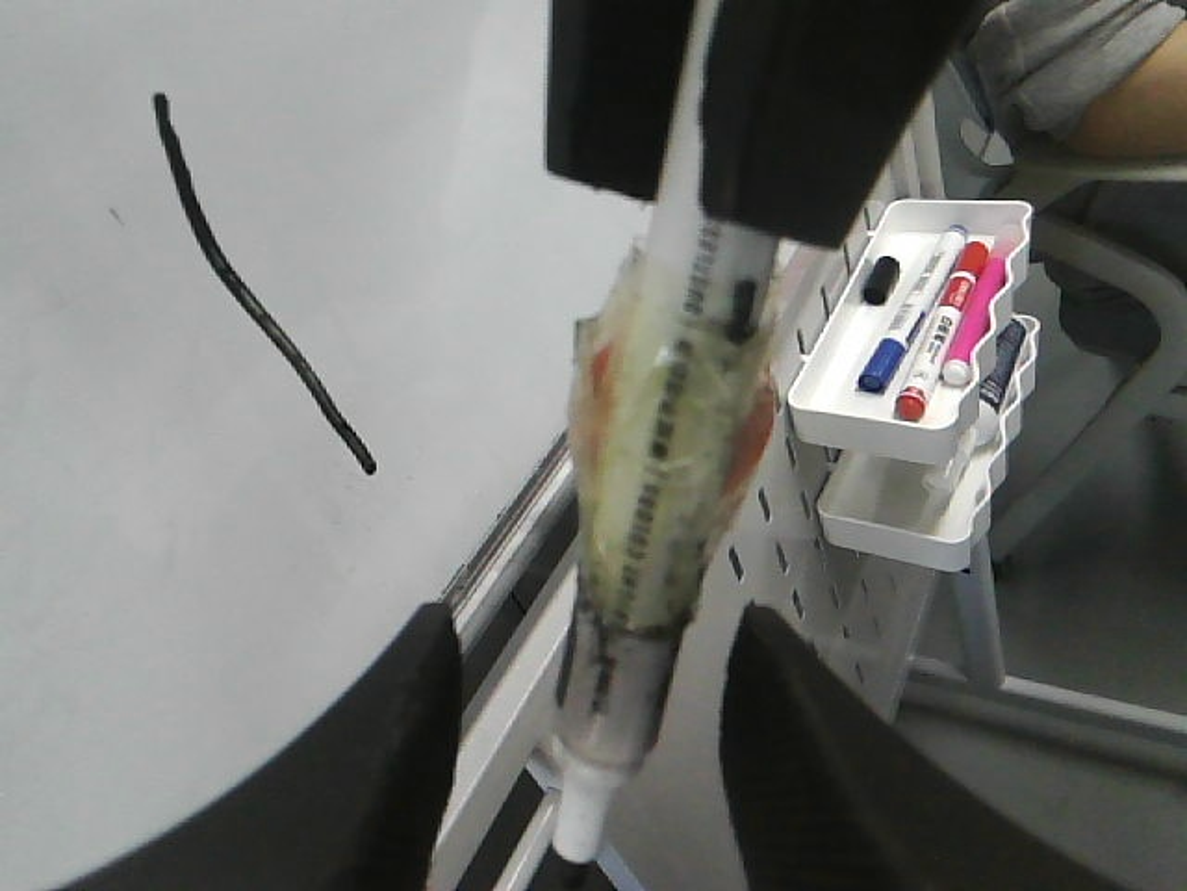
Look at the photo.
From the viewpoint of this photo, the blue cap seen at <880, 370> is 19.5 in away.
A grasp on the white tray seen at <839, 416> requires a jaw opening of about 3.6 in.
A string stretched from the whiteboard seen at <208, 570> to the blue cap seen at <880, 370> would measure 15.1 in.
